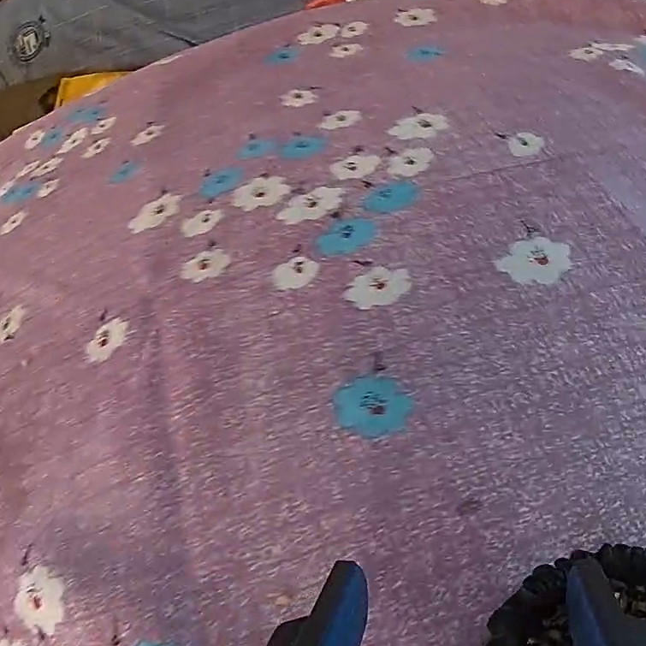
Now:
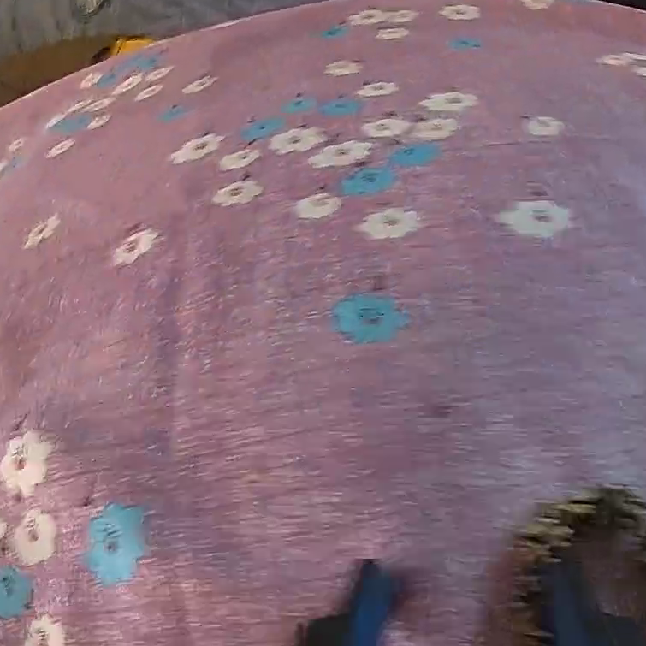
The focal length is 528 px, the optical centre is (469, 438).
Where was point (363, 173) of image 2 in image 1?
[338, 226]
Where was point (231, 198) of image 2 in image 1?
[200, 272]
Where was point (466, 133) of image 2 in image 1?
[442, 163]
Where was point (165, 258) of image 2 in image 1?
[142, 352]
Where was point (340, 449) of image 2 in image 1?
[367, 562]
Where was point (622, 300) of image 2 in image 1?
[636, 349]
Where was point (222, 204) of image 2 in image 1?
[192, 280]
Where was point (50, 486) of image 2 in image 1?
[73, 626]
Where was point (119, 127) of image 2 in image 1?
[70, 193]
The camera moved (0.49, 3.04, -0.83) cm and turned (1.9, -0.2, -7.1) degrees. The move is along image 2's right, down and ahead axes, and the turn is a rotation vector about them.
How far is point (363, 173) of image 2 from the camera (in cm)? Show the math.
In image 1: (338, 226)
Lens distortion: too large to triangulate
Depth: about 19.5 cm
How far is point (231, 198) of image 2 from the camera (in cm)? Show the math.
In image 1: (200, 272)
Lens distortion: too large to triangulate
Depth: about 18.9 cm
